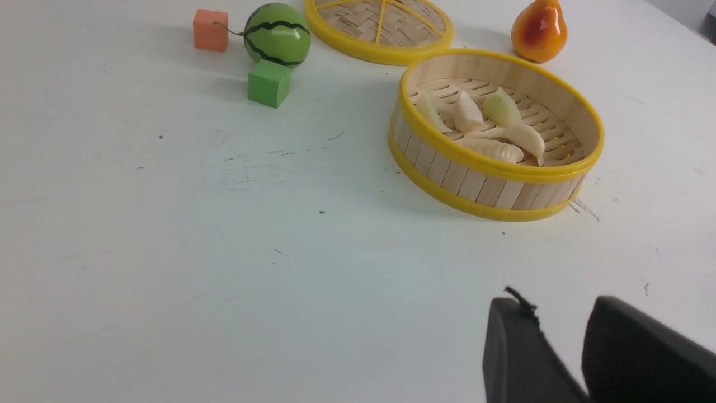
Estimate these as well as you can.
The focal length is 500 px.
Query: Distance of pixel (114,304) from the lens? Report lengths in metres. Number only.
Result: 0.364
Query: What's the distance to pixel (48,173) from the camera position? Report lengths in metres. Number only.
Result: 0.435
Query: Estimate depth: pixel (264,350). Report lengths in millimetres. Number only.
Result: 363
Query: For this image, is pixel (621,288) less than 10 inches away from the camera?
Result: No.
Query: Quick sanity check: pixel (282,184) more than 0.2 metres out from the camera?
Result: Yes.
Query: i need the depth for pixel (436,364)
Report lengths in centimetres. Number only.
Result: 38.5
